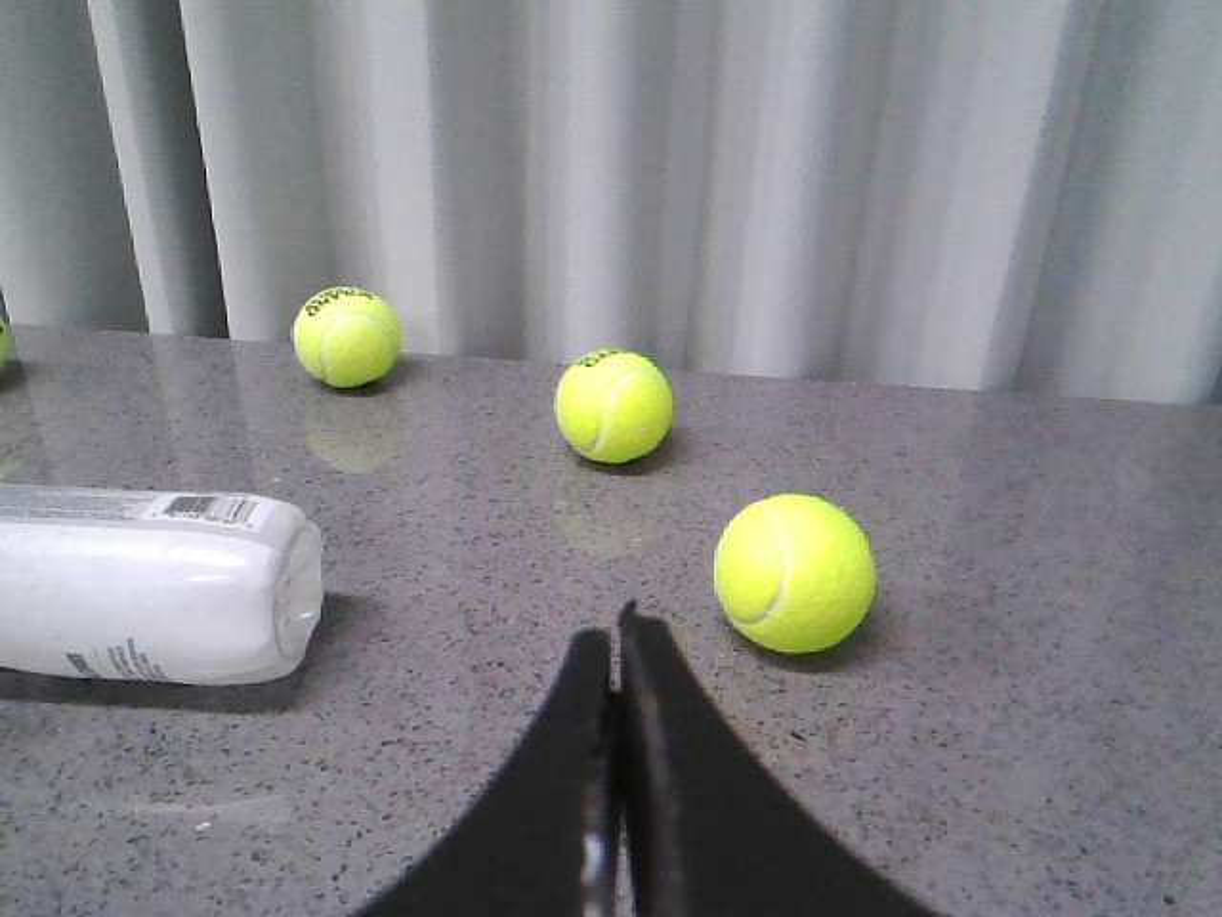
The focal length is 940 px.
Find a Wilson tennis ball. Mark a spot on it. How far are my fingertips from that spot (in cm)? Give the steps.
Where the fingertips would meet: at (629, 694), depth ≈ 11.7 cm
Wilson tennis ball: at (613, 396), depth ≈ 52.2 cm
Forward = object depth − fingertip depth = 52.2 − 11.7 = 40.5 cm
Right of the fingertips ≈ 0.2 cm
Down from the fingertips ≈ -5.4 cm
Total distance = √(forward² + right² + down²) = √(40.5² + 0.2² + (-5.4)²) = 40.9 cm
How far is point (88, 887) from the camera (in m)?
0.291
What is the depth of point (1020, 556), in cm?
48.2
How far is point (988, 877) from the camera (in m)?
0.306
